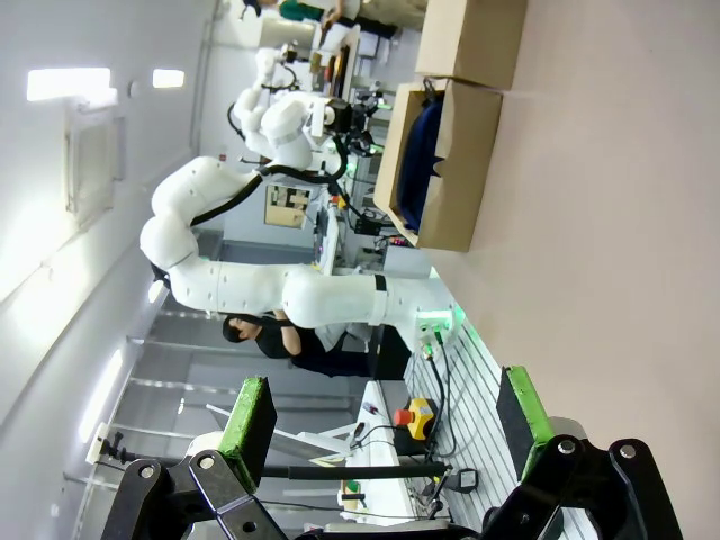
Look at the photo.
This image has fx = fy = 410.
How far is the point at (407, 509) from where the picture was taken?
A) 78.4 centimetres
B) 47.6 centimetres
A
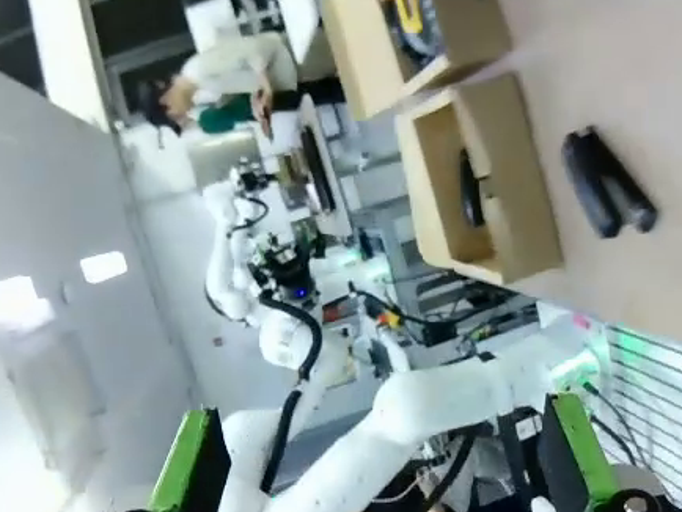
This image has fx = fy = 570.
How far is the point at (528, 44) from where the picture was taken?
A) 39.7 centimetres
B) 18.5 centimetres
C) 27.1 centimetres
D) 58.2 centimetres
D
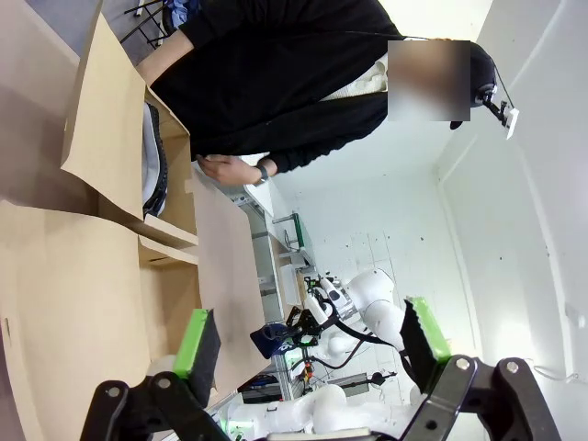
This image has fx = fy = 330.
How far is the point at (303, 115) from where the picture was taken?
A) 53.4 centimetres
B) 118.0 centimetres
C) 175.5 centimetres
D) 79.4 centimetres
D
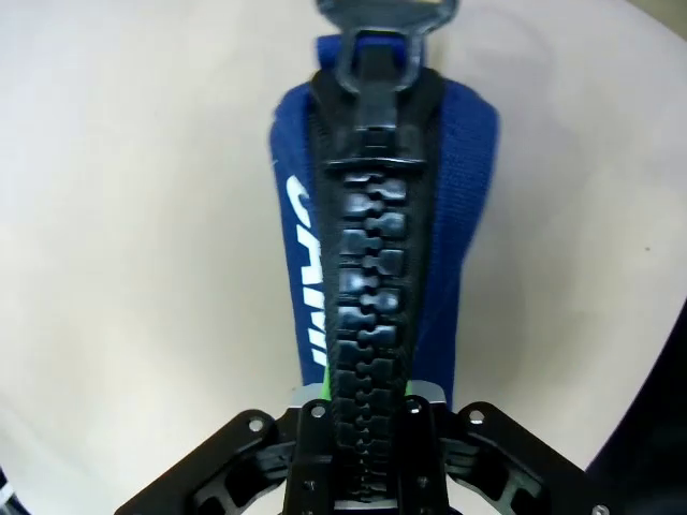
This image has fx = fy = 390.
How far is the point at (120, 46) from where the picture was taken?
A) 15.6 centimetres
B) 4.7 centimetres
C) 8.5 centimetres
A
